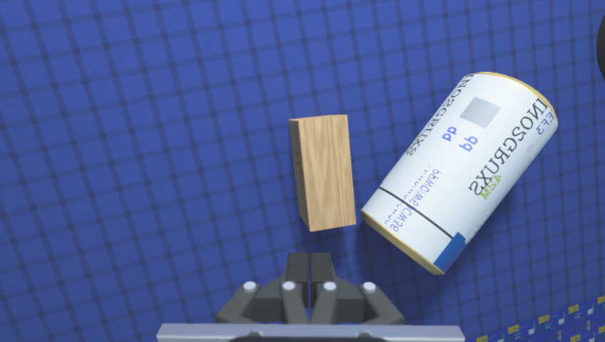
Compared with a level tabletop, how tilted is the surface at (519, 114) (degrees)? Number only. 18
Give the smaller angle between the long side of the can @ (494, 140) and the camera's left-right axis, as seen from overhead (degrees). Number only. 52
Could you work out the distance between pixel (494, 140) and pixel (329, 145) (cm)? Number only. 9
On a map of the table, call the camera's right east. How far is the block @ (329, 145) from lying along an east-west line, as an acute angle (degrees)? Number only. 84
